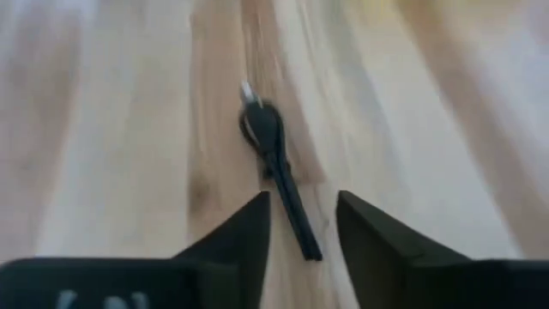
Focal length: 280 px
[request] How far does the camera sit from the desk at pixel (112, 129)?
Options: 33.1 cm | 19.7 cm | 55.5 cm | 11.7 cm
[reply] 19.7 cm
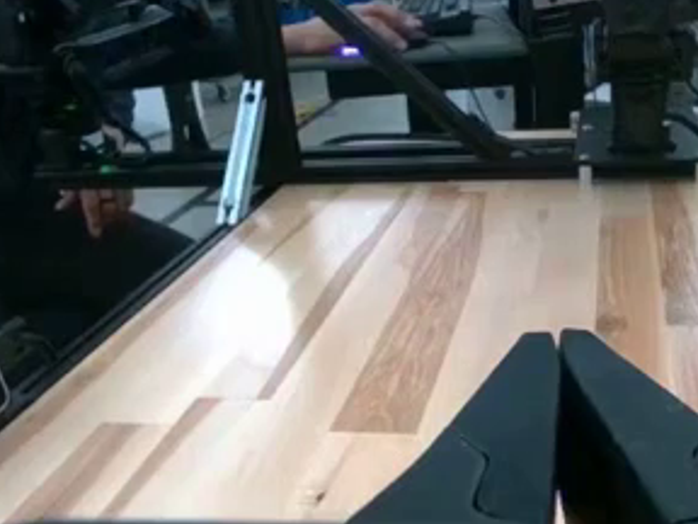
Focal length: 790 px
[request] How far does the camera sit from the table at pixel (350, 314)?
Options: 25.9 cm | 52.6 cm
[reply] 52.6 cm
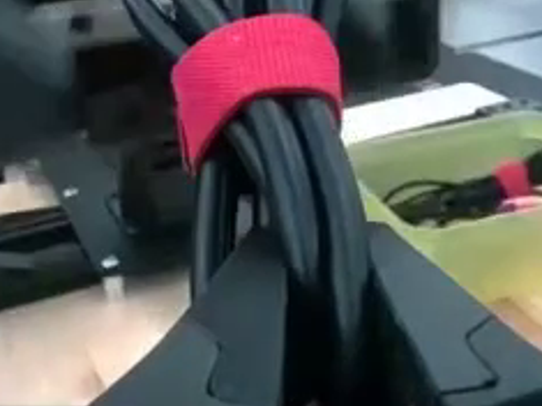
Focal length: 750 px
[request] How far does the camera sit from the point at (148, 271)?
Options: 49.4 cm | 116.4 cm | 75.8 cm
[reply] 49.4 cm
